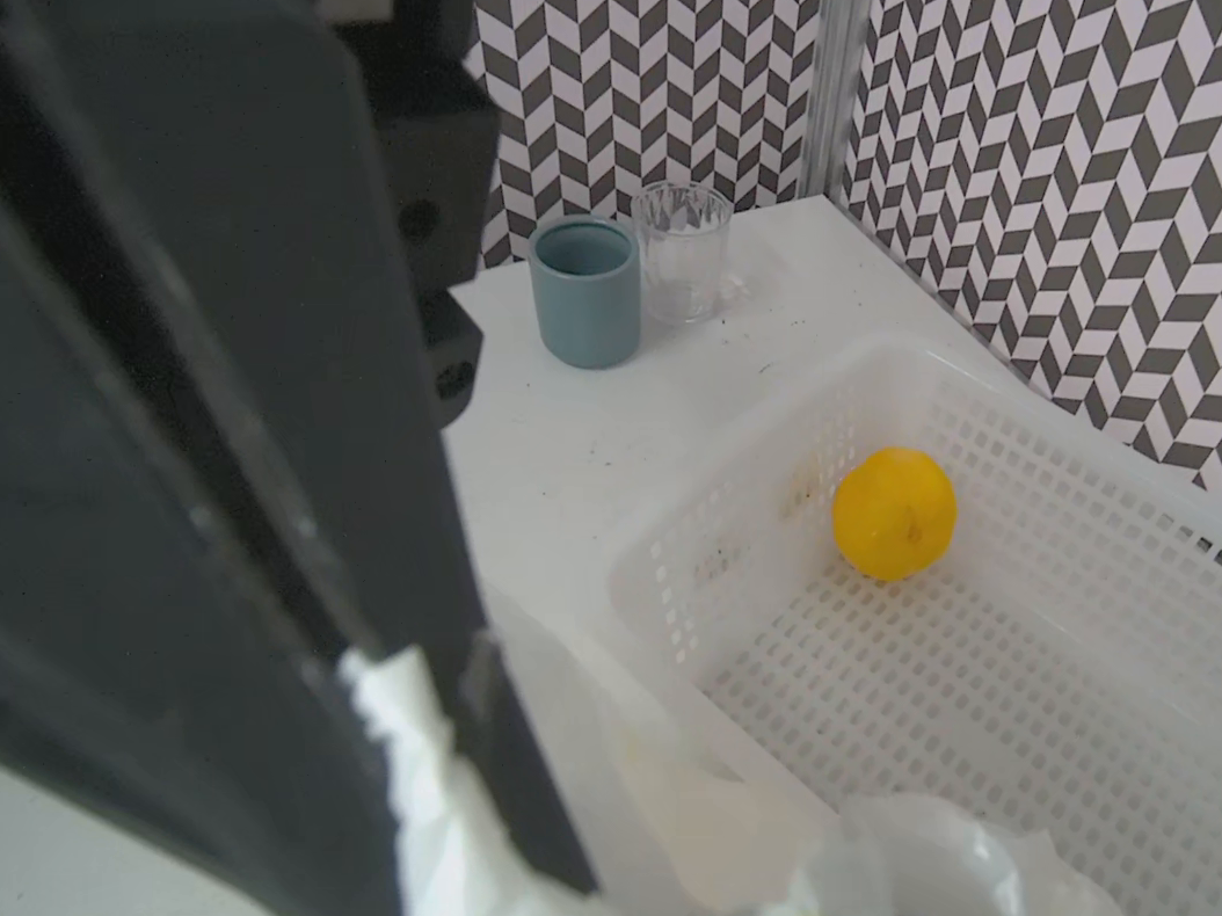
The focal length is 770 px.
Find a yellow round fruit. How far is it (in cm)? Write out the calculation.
Position in the image: (894, 514)
Endpoints: (839, 551), (948, 479)
Span in the image = √((948 - 839)² + (551 - 479)²) = 131 px
True span ≈ 7.4 cm
Depth = focal length × true span / span in the image = 770 × 7.4 / 131 = 43.5 cm
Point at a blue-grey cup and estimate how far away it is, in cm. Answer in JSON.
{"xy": [584, 291], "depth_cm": 54.4}
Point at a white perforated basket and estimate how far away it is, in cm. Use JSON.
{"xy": [1068, 714], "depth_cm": 45.2}
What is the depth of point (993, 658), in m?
0.470
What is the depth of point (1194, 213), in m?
0.472
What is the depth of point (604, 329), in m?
0.571
